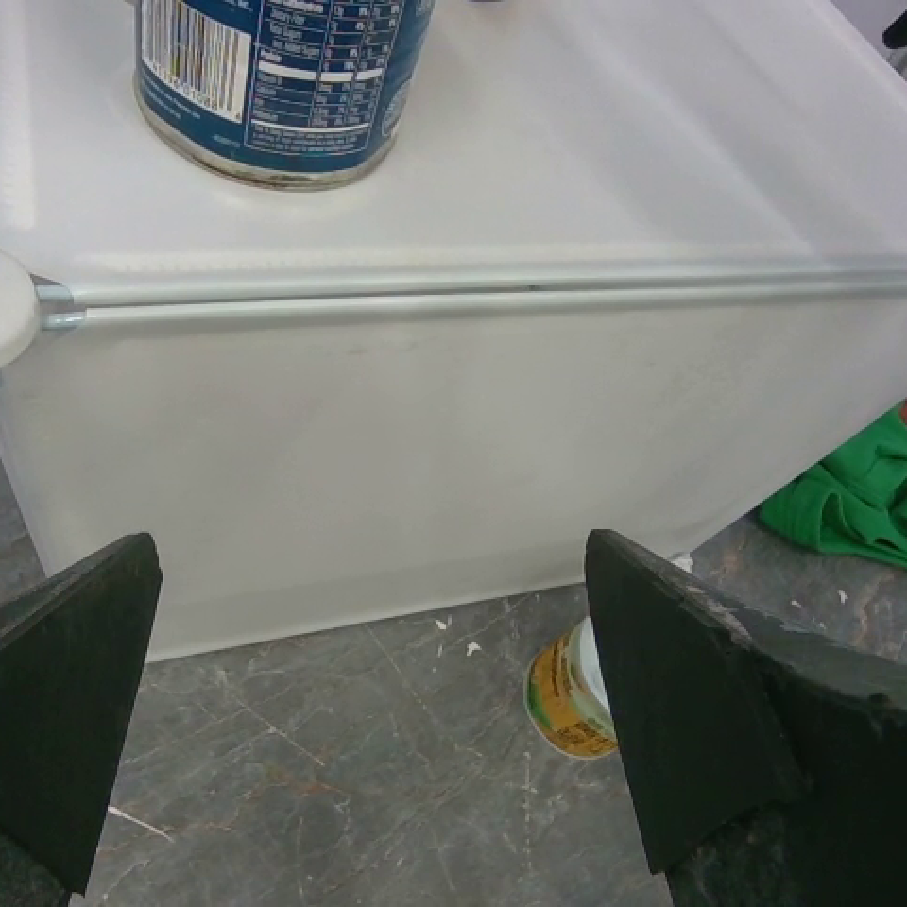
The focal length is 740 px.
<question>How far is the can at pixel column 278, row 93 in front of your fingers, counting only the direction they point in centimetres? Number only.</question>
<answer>11.6</answer>
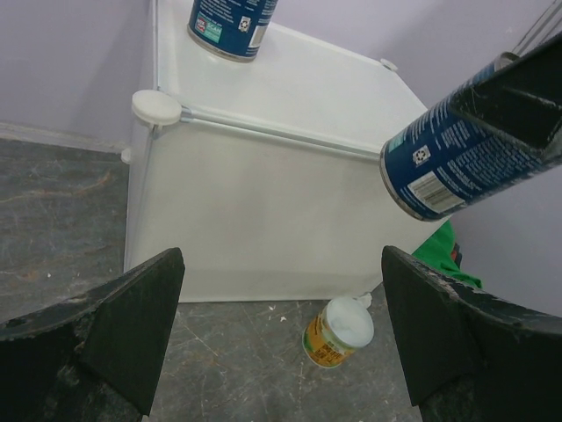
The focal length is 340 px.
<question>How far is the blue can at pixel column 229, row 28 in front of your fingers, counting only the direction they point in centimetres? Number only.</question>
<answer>29.4</answer>
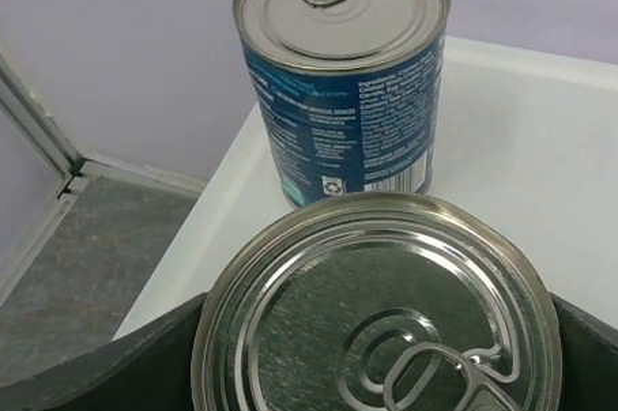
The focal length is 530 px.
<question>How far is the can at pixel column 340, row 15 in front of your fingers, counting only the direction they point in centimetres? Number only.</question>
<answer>12.5</answer>
